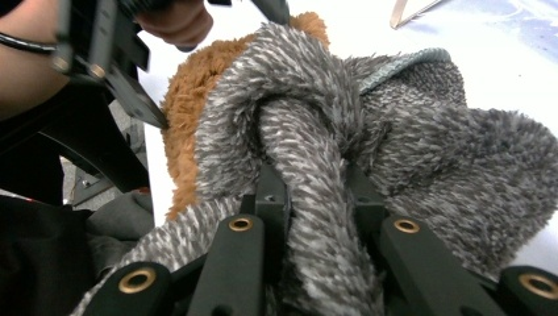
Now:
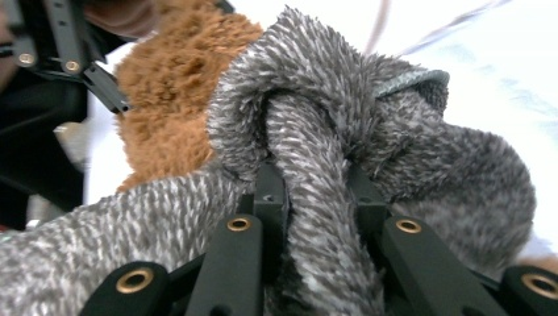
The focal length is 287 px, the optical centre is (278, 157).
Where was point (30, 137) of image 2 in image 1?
[88, 99]
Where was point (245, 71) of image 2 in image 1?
moved
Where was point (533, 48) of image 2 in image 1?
out of view
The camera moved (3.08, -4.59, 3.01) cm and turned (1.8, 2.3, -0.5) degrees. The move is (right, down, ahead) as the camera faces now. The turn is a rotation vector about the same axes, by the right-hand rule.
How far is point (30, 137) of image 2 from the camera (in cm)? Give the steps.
In image 1: (88, 99)
Lens distortion: small
Corrected for the turn = (88, 99) rotated by (-1.8, -2.3, 0.5) degrees = (73, 105)
Shift in x = 73 − 30 = 43 px
Pixels from centre = 73 − 278 = -205 px
Depth = (focal length × move right − pixels from centre × move ahead) ÷ shift = (287 × 3.08 − (-205) × 3.01) ÷ 43 = (883.96 − (-617.05)) ÷ 43 = 1501.01 ÷ 43 = 34.9 cm
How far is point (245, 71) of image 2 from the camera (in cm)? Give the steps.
In image 1: it moved, so can't triangulate
Depth by eye ≈ 8.7 cm
